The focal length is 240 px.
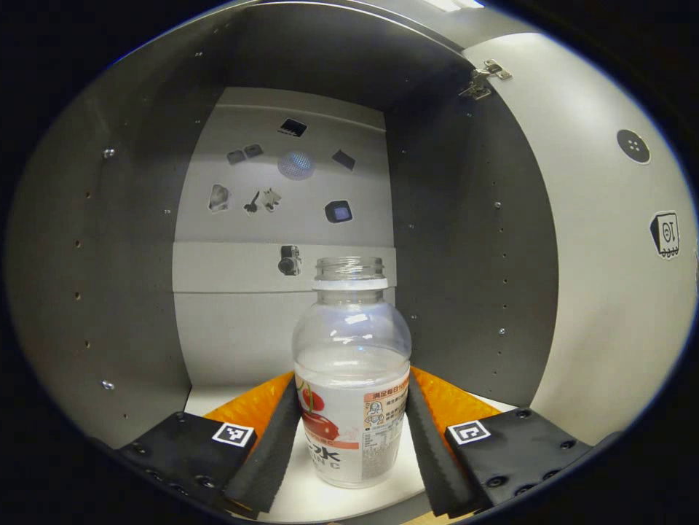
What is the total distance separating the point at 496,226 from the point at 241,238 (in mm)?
315

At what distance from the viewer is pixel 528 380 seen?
156 mm

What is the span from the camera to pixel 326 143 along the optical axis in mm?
358

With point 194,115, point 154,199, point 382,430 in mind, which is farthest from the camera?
point 194,115

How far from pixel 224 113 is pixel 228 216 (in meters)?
0.23

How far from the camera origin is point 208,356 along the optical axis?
0.831ft

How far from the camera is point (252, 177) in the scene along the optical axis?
301 millimetres

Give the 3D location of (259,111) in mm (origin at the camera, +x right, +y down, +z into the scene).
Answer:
(-157, -301, 306)

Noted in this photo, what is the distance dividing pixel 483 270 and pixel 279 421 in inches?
9.95

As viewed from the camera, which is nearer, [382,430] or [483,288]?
[382,430]

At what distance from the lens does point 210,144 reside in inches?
10.70

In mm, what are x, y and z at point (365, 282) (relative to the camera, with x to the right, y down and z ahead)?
(7, 10, 104)

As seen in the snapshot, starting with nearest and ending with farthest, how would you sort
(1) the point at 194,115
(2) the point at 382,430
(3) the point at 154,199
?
(2) the point at 382,430
(3) the point at 154,199
(1) the point at 194,115

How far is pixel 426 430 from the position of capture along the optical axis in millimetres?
69

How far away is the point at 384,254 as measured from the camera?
0.38 meters

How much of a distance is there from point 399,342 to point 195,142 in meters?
0.40

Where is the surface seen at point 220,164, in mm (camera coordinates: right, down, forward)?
(-192, -166, 280)

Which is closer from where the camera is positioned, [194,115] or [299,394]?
[299,394]

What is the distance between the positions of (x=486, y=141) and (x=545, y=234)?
5.87 inches

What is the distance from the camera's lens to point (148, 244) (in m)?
0.17

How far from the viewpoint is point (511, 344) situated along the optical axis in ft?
0.62

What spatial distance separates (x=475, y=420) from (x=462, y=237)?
245 millimetres

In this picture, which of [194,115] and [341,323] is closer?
[341,323]
